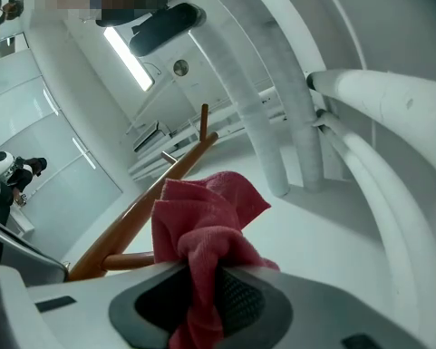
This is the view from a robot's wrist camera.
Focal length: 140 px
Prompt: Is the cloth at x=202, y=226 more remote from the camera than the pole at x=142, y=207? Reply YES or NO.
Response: NO.

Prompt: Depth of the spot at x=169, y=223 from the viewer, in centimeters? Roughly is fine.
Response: 10 cm.

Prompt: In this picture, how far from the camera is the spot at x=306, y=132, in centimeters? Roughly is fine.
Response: 54 cm.

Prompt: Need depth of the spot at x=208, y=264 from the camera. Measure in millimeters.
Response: 80 mm.

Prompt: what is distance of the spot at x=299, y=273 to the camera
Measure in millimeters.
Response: 392 mm.

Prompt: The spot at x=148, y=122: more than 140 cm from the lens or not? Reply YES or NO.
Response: YES.

